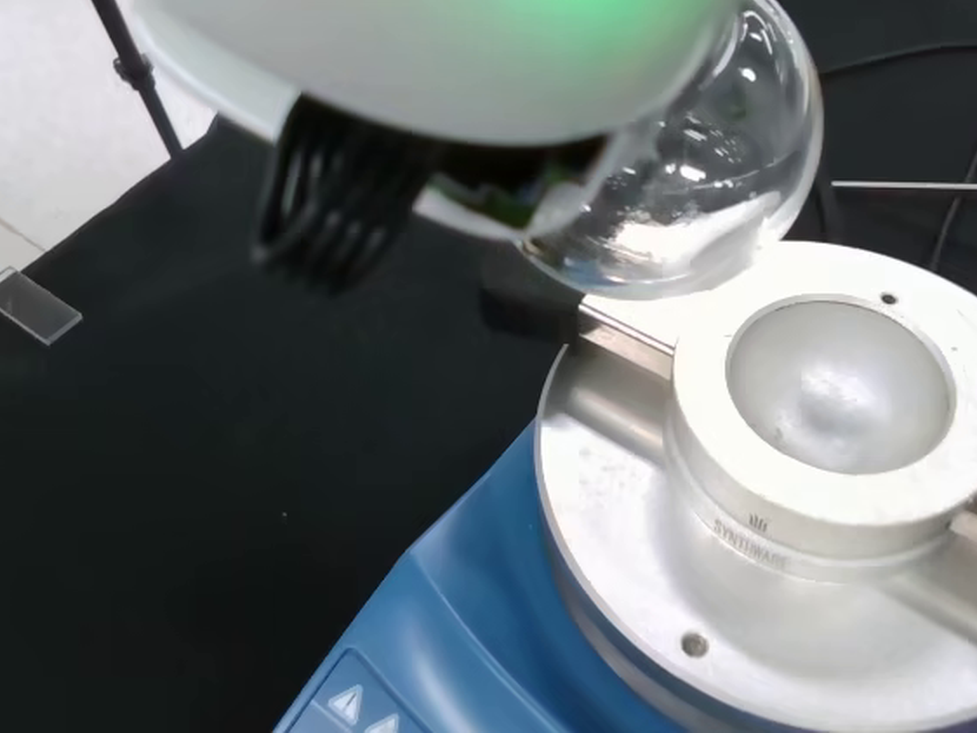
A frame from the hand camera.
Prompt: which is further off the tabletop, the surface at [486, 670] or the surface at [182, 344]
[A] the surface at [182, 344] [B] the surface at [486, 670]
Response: B

